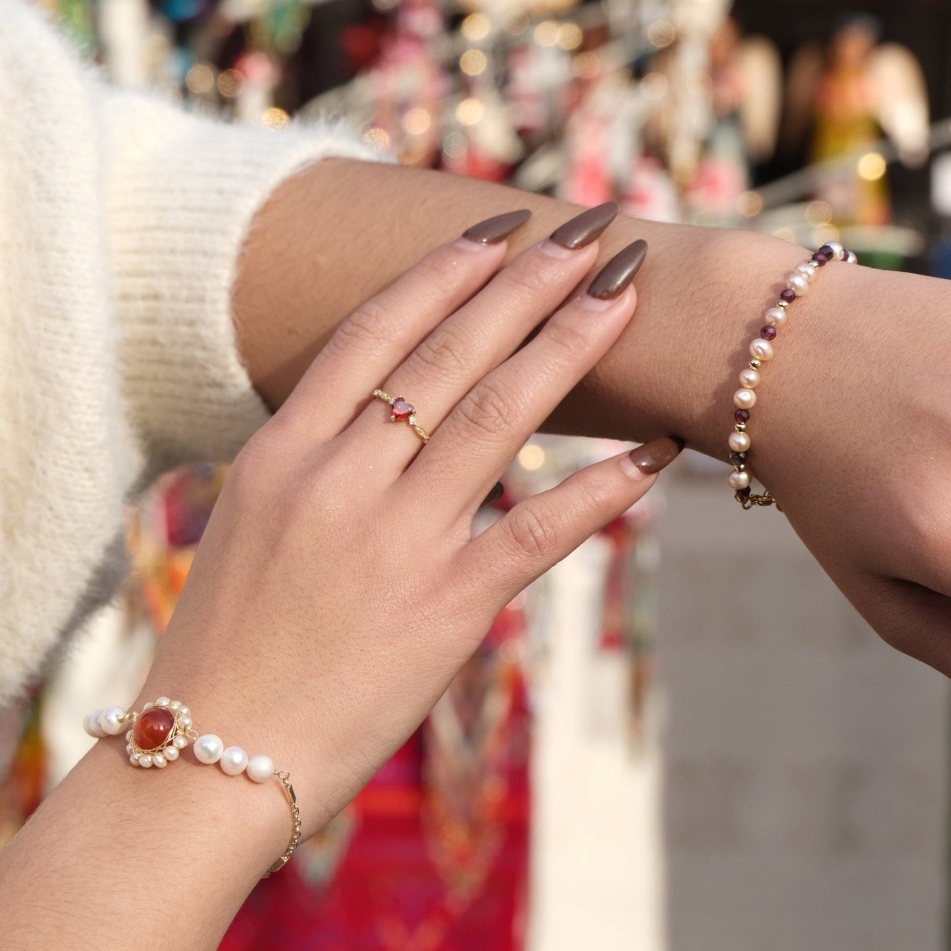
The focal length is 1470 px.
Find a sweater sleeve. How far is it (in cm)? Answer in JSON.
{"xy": [191, 264], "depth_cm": 40.2}
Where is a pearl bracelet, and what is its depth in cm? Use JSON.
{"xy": [765, 355], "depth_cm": 36.6}
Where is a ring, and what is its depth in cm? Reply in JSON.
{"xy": [402, 412], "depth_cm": 35.9}
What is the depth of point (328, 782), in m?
0.34
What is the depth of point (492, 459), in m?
0.36
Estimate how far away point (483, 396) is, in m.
0.36
